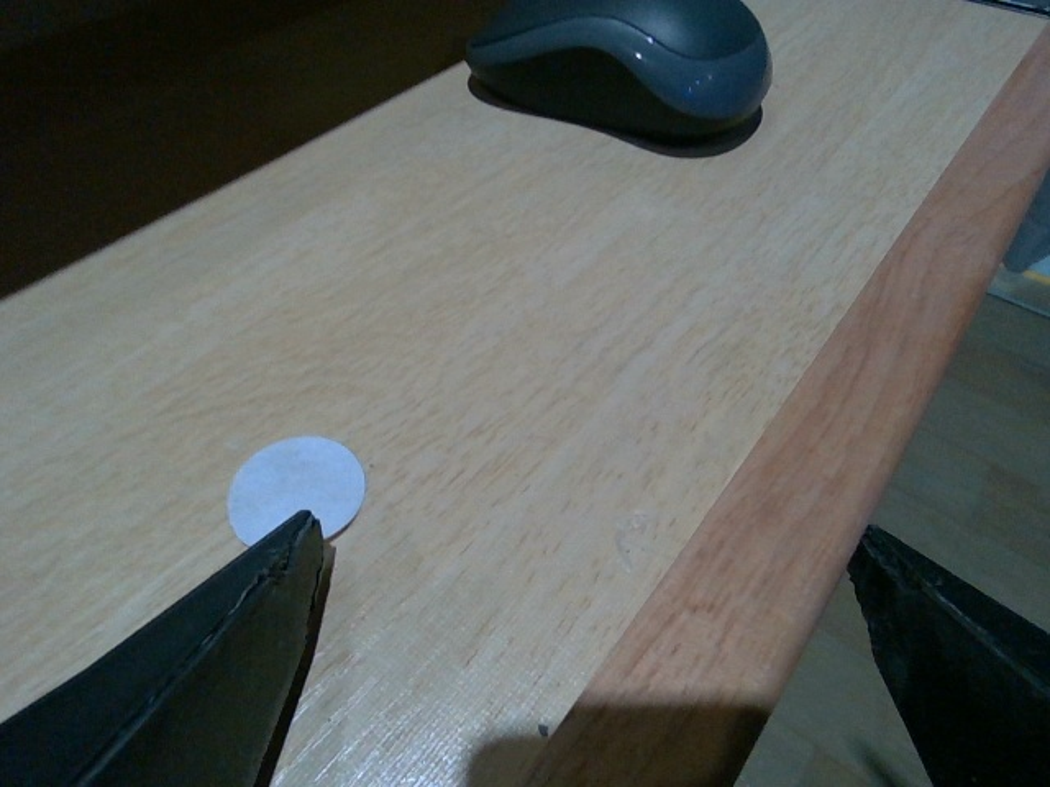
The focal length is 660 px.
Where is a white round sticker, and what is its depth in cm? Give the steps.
Position in the image: (297, 489)
Edge pixels: (227, 494), (366, 485)
Size in the image = sqrt((366 - 227)^2 + (494 - 485)^2) = 139 px
Real size: about 2.5 cm
Depth = focal length * real size / size in the image = 660 * 2.5 / 139 = 11.9 cm
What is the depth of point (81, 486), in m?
0.118
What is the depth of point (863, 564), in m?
0.102
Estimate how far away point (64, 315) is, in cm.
14.7
